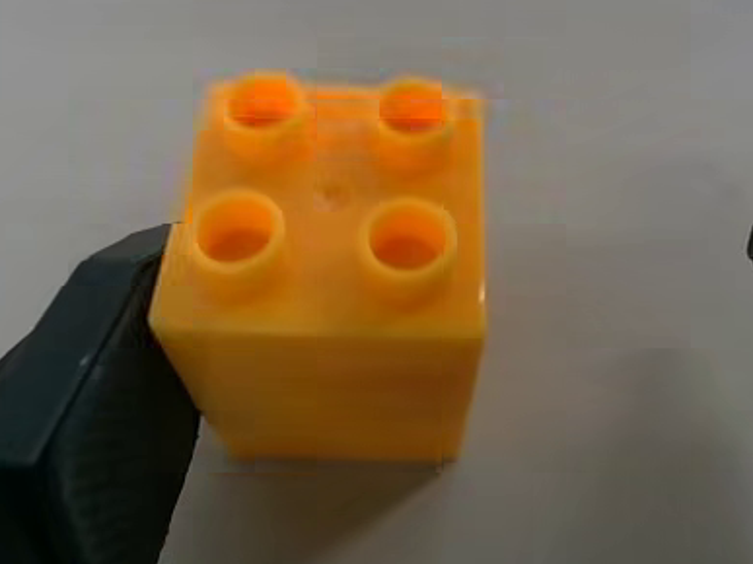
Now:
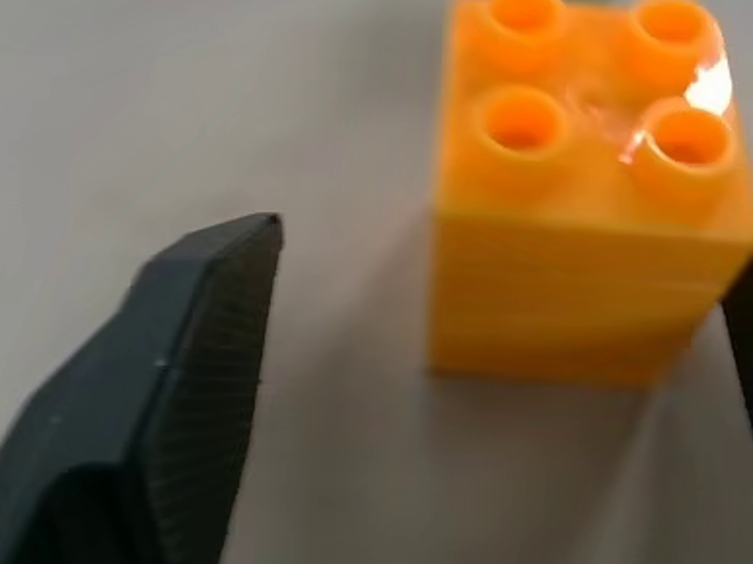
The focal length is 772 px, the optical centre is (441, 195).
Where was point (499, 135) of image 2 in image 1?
moved
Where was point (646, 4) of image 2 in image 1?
moved
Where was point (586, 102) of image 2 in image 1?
moved
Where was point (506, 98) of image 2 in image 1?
moved
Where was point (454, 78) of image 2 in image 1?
moved
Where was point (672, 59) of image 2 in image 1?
moved
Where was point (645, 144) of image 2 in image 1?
moved
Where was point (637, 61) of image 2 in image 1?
moved
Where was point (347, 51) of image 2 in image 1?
out of view
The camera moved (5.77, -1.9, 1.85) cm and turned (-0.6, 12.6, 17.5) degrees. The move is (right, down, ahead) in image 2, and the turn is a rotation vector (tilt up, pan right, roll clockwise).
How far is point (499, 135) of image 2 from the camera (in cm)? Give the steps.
Match in image 1: it moved, so can't triangulate
Depth by eye ≈ 8.2 cm
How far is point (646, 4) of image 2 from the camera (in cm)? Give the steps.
Match in image 1: it moved, so can't triangulate
Depth by eye ≈ 9.0 cm
